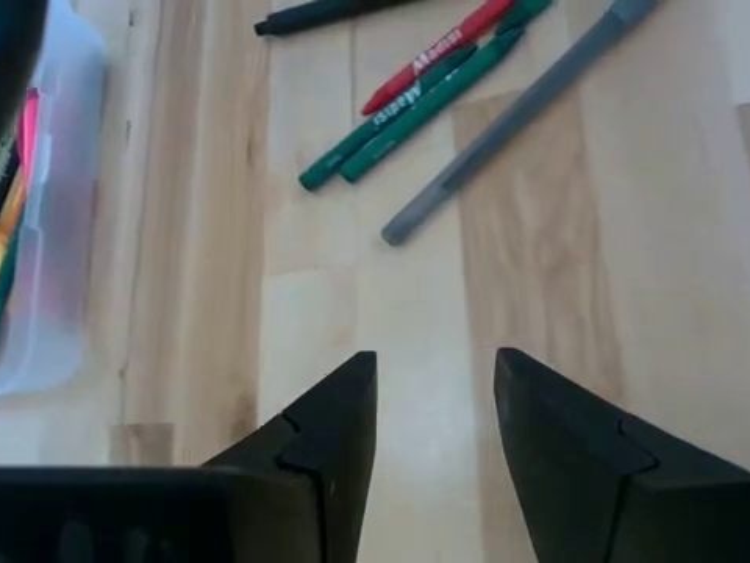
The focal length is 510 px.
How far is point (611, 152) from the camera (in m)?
0.17
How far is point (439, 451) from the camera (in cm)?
16.8
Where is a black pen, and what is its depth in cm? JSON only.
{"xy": [275, 24], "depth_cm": 23.8}
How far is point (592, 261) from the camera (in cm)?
16.3
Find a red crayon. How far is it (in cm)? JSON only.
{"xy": [457, 36], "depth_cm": 19.7}
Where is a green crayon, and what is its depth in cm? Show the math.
Location: (321, 171)
Opposite edges: (303, 186), (473, 44)
Apparent size = sqrt((473 - 303)**2 + (186 - 44)**2) = 222 px
True size ~ 8.8 cm
Distance from the camera = focal length * true size / apparent size = 510 * 8.8 / 222 = 20.2 cm
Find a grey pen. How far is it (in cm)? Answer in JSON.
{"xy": [533, 96], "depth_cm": 18.2}
